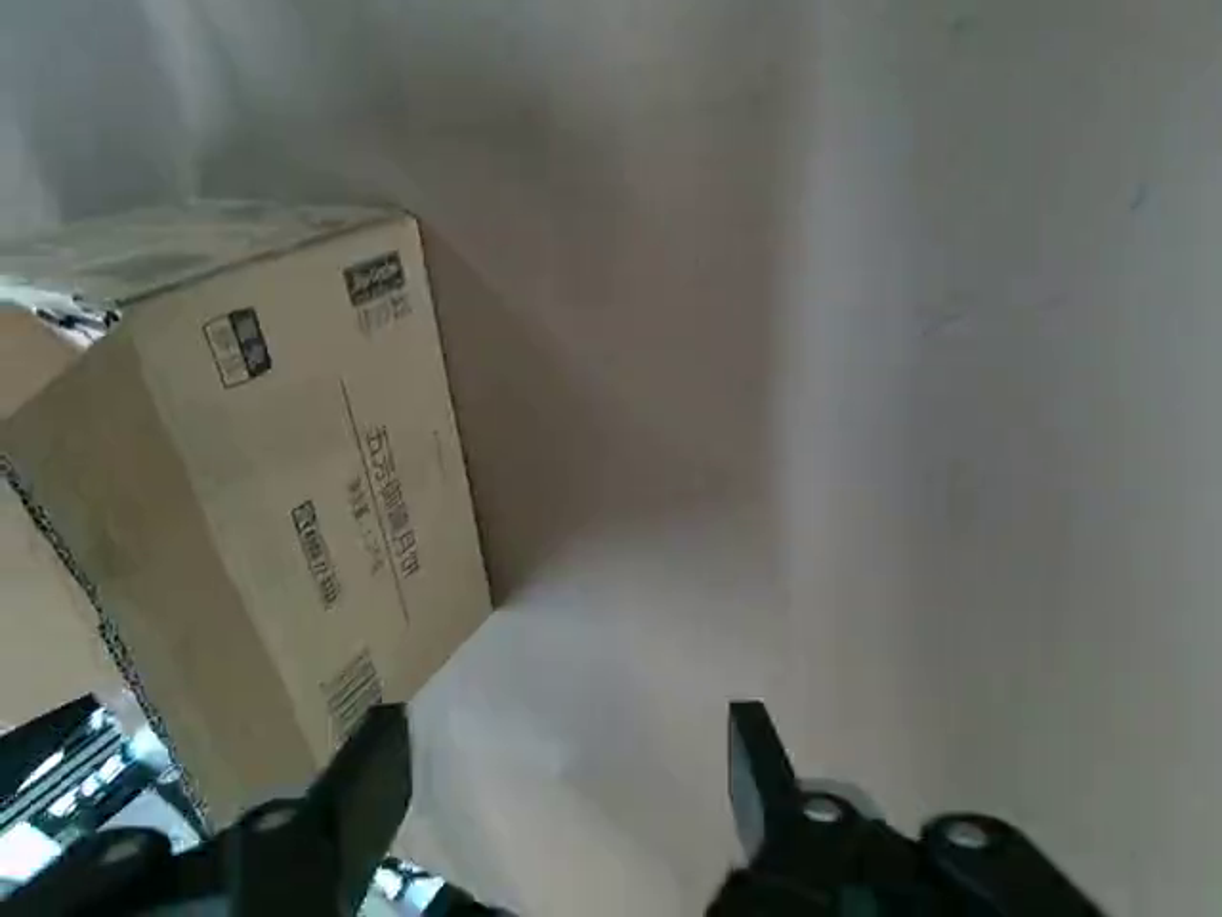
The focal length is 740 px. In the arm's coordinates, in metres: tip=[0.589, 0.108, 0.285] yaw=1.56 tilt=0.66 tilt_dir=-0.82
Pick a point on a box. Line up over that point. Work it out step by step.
Box: pixel (243, 476)
Spot straight below the gripper: (875, 309)
Gap right in the image ≈ -0.276 m
Gap up in the image ≈ -0.083 m
Image right, in the arm's axes = (cos(yaw), sin(yaw)) = (cos(1.56), sin(1.56)) = (0.011, 1.000)
Image up, in the arm's axes = (-sin(yaw), cos(yaw)) = (-1.000, 0.011)
Move = gap right × image right + gap up × image up = -0.276 × (0.011, 1.000) + (-0.083) × (-1.000, 0.011) = (0.080, -0.277) m
Goal = tip + move = (0.589, 0.108) + (0.080, -0.277) = (0.669, -0.169) m
Length of the move = √(0.080² + (-0.277)²) = 0.288 m
Lined up before the move (within 0.02 m)? 0.288 ≥ 0.02, so no
